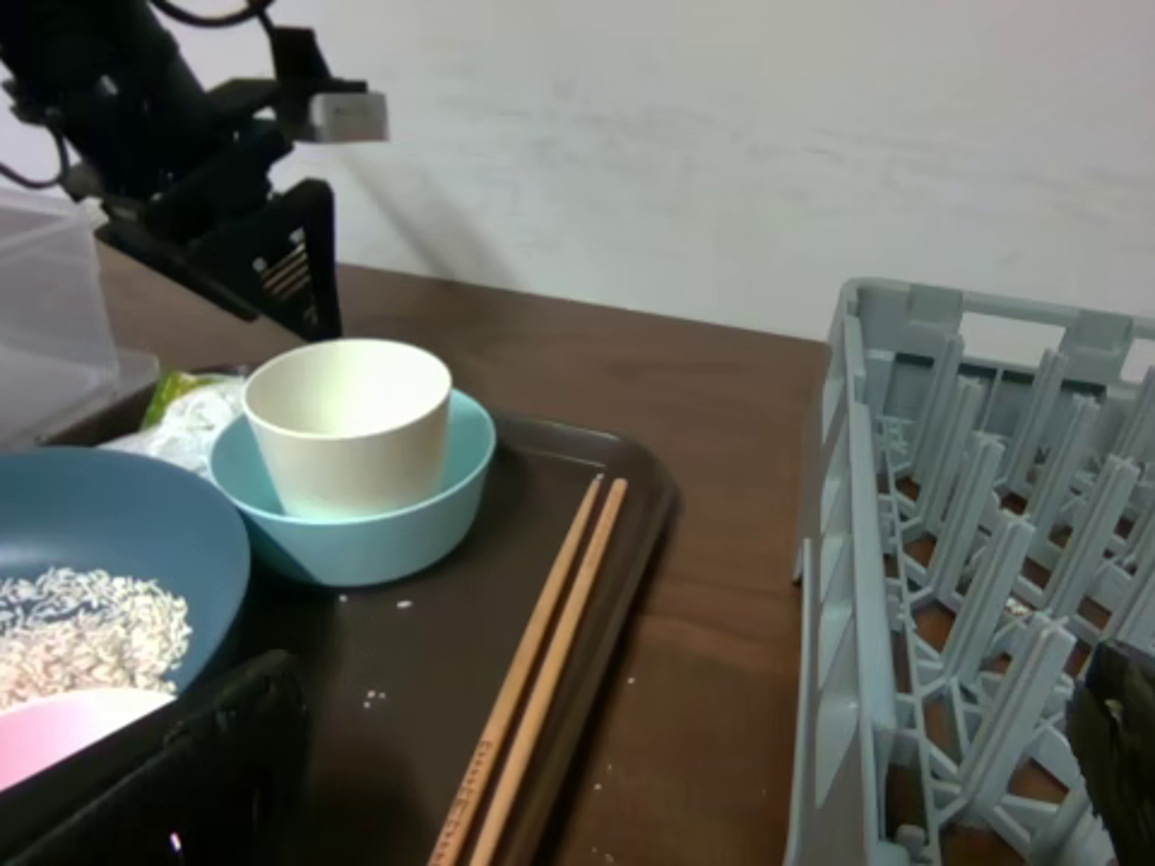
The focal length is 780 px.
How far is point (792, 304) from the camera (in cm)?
60.6
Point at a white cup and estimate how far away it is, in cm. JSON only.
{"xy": [345, 400], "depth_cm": 32.9}
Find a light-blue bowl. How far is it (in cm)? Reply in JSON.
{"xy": [352, 552], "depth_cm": 30.2}
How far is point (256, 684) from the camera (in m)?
0.085
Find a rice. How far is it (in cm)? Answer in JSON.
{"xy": [90, 629], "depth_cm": 28.8}
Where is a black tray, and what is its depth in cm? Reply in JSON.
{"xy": [410, 638], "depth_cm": 31.0}
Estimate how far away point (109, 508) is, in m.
0.312
